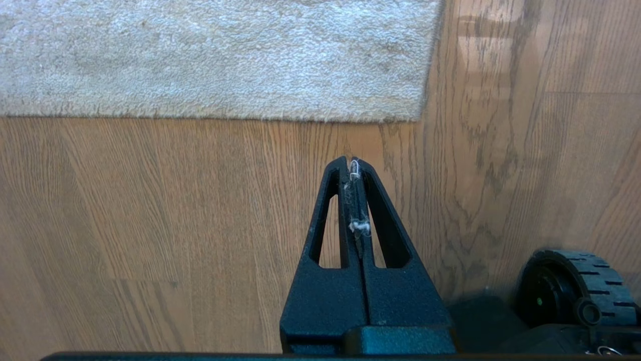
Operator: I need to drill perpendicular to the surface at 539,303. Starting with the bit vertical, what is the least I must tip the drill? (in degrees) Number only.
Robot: 89
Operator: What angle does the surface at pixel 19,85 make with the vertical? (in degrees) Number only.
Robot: 88
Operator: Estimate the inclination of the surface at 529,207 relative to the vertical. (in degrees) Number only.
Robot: 90
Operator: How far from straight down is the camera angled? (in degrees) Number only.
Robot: 24
